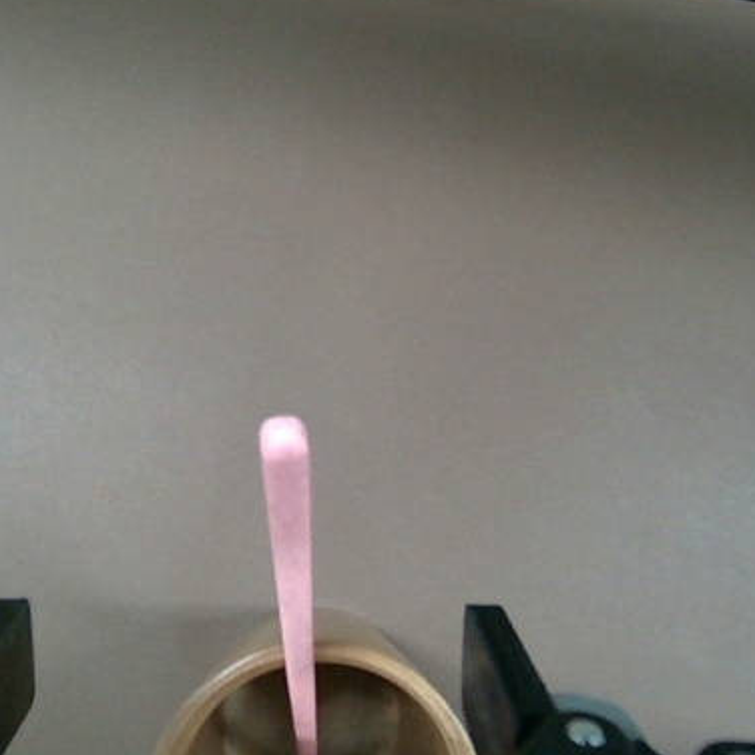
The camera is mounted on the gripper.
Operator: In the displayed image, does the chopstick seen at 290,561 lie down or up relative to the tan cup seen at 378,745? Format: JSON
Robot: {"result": "up"}
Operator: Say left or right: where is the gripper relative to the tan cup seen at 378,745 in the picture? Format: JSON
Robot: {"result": "left"}
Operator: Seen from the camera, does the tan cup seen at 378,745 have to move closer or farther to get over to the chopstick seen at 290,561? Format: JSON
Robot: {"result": "closer"}
